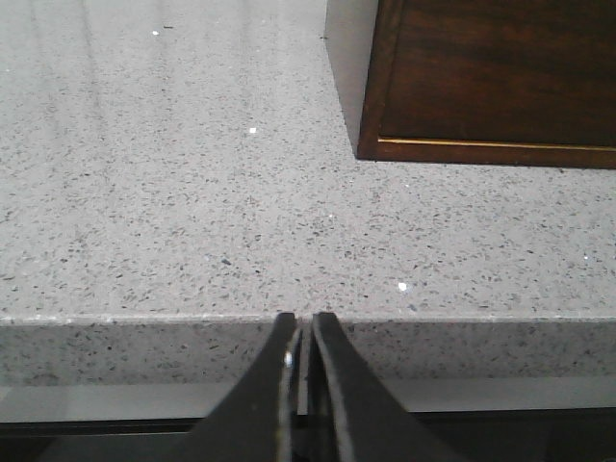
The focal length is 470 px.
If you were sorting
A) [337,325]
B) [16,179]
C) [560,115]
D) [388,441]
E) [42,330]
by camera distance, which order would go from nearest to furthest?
[388,441], [337,325], [42,330], [16,179], [560,115]

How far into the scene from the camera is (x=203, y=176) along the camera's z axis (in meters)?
0.271

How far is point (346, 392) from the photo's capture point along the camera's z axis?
78mm

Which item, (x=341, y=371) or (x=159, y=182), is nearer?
(x=341, y=371)

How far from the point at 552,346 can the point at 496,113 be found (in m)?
0.141

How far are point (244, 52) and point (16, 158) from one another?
0.249 m

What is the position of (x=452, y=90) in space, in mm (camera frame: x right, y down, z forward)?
(83, -70, 274)

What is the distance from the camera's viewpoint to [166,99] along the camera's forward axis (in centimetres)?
35.6

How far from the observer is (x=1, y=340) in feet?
0.597

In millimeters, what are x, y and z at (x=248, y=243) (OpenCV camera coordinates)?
(-28, 15, 224)

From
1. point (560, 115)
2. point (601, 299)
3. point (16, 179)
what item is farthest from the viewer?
point (560, 115)

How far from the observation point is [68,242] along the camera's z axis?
0.715 feet

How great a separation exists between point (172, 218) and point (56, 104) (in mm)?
167

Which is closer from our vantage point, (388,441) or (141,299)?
(388,441)

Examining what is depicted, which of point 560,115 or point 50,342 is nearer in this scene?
point 50,342

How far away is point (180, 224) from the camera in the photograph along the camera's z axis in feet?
0.766

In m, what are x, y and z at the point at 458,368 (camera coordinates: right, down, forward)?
(0.065, 0.067, 0.205)

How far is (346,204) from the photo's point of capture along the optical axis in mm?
256

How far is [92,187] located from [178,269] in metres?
0.085

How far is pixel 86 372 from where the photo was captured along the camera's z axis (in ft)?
0.631

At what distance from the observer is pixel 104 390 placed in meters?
0.196

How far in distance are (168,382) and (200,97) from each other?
0.757ft

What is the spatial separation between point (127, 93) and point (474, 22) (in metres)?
0.249
